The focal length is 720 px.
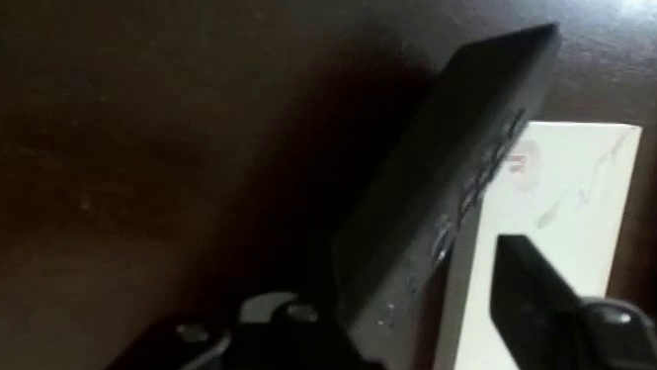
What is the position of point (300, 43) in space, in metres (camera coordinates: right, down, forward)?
(-0.007, -0.037, 0.188)

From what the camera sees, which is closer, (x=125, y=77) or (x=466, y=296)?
(x=125, y=77)

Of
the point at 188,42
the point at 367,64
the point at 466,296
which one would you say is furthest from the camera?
the point at 466,296

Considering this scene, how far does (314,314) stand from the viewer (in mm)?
125

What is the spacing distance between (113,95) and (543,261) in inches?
3.80

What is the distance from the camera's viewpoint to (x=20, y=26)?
0.135 meters

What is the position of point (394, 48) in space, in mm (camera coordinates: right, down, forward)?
(19, -40, 215)

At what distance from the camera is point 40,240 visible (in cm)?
14.8

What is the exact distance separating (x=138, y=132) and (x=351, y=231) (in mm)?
58

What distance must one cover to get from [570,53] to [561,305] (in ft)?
0.579

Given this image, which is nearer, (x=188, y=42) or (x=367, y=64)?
(x=188, y=42)

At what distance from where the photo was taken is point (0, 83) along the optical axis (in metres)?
0.135

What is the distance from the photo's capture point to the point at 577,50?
0.292m

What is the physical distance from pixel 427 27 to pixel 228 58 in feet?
0.249

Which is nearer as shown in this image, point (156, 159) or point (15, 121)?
point (15, 121)

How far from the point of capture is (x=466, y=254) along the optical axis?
0.267 meters

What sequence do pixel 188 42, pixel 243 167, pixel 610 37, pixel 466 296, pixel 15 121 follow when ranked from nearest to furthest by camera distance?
pixel 15 121 < pixel 188 42 < pixel 243 167 < pixel 466 296 < pixel 610 37

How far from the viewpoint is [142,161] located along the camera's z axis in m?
0.162

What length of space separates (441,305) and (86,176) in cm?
15.4

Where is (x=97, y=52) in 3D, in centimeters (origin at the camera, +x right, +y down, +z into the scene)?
(-4.8, -2.7, 14.8)

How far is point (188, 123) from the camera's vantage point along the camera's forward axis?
16.8 cm

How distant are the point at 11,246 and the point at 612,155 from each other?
0.876 ft

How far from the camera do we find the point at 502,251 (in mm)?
164
